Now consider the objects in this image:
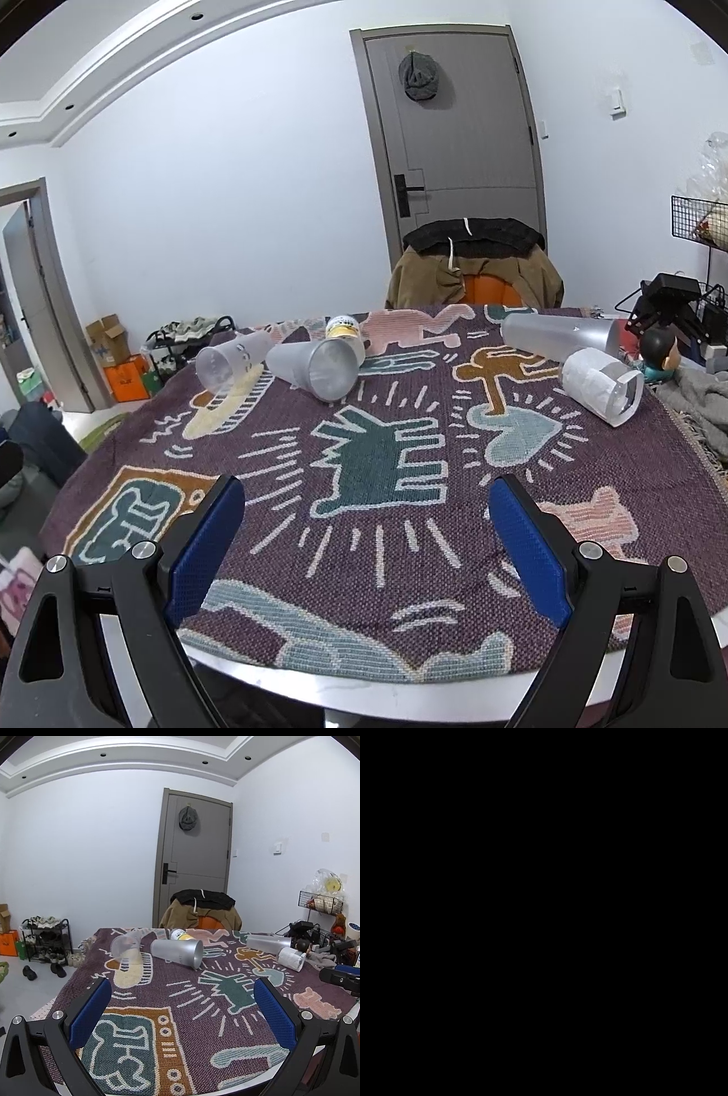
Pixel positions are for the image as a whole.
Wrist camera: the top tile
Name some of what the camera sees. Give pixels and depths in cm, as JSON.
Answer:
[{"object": "grey door", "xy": [454, 129], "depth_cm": 145.0}, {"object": "purple patterned woven cloth", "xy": [360, 426], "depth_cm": 41.1}]

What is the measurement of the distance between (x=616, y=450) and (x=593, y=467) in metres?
0.04

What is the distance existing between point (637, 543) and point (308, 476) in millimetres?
324

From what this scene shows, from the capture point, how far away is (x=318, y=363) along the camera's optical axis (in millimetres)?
446

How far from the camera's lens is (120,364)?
221.4 centimetres

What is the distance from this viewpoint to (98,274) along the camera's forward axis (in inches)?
79.30

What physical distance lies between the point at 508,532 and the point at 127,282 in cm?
270.8

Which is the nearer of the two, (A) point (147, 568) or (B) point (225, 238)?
(A) point (147, 568)

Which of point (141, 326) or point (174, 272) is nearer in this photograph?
point (174, 272)

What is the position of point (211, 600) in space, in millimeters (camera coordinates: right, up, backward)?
(-127, -193, -215)

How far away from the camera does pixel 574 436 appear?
12.67 inches

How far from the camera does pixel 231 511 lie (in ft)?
0.32

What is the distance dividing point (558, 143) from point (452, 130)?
55.5 cm

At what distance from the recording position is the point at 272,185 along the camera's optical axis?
1.69 meters

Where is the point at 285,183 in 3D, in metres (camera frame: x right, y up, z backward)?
(-0.427, 0.997, -1.687)

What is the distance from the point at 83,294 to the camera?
6.867ft

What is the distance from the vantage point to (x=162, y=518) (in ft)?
1.00

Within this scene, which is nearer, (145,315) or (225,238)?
(225,238)
